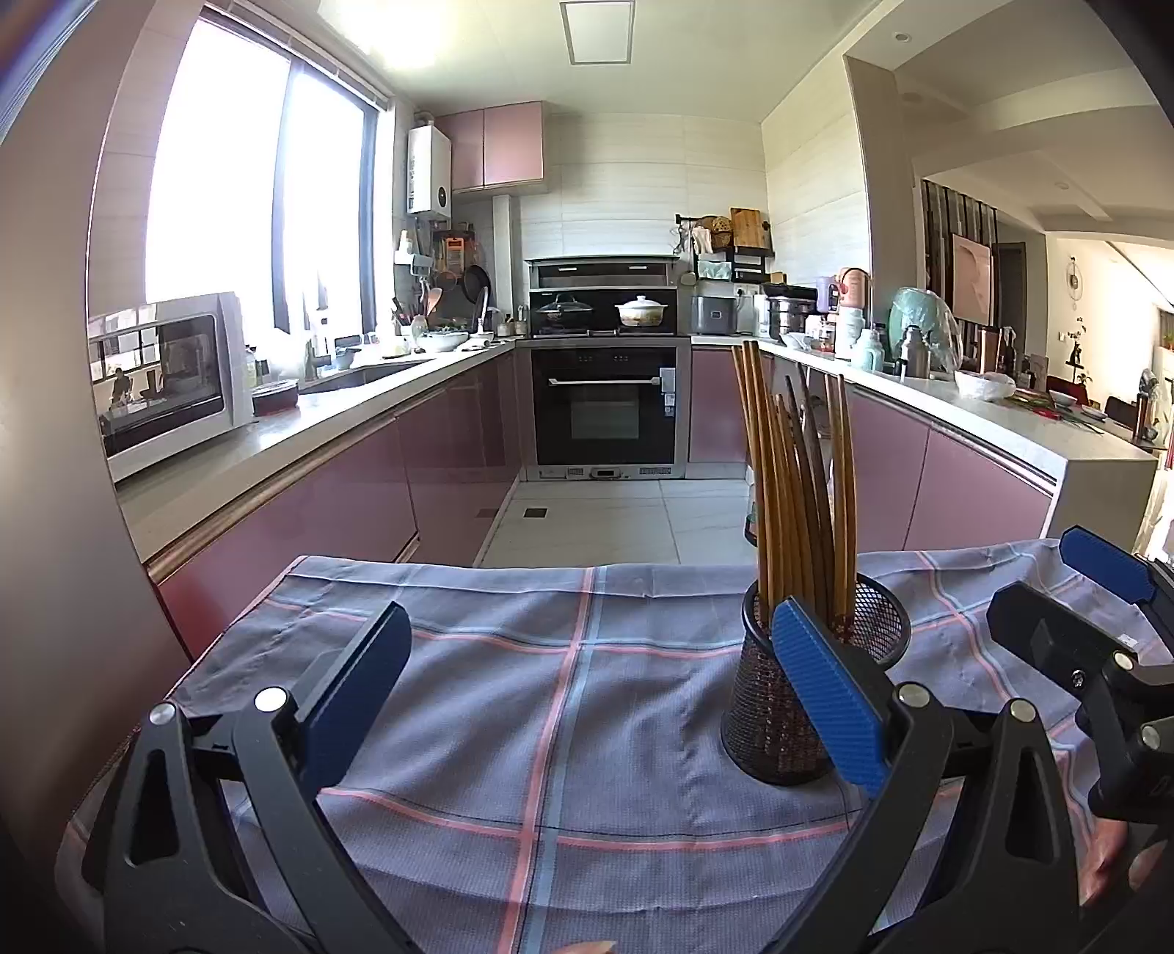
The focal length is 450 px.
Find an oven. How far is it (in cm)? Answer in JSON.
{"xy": [609, 402], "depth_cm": 238.5}
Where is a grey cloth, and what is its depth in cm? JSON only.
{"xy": [544, 789], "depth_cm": 19.9}
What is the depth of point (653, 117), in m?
2.238
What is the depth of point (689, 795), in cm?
19.5
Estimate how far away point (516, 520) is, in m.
2.096
